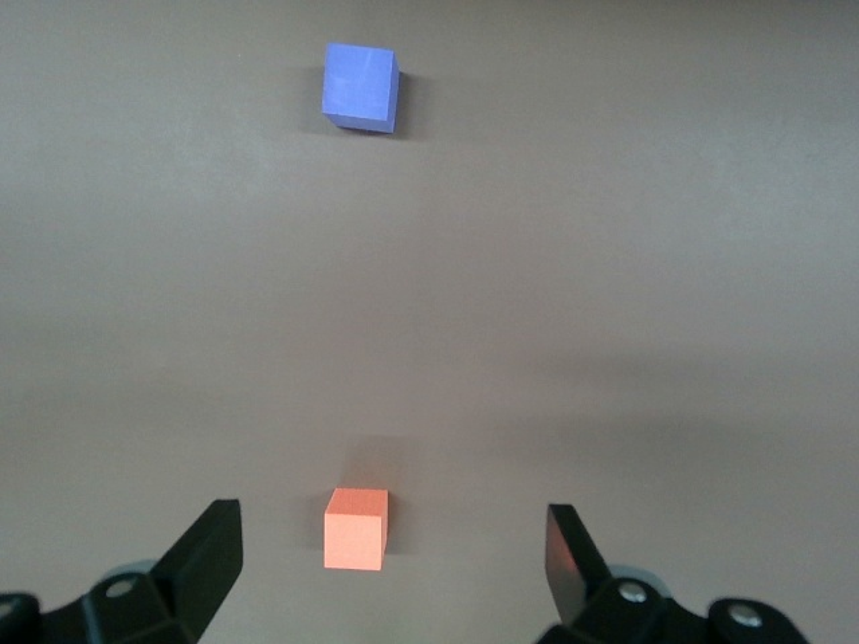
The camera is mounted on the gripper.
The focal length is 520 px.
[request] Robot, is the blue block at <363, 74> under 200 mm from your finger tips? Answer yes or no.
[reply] No.
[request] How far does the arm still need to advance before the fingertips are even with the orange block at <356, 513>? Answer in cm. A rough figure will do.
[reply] 35 cm.
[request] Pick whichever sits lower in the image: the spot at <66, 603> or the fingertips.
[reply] The spot at <66, 603>.
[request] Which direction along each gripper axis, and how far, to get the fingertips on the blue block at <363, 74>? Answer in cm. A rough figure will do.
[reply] Left by 5 cm, up by 24 cm, forward by 32 cm.
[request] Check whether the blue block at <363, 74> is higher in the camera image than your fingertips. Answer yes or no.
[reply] Yes.
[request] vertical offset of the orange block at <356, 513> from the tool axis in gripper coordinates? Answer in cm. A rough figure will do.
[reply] Down by 18 cm.
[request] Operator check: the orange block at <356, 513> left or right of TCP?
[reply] Left.
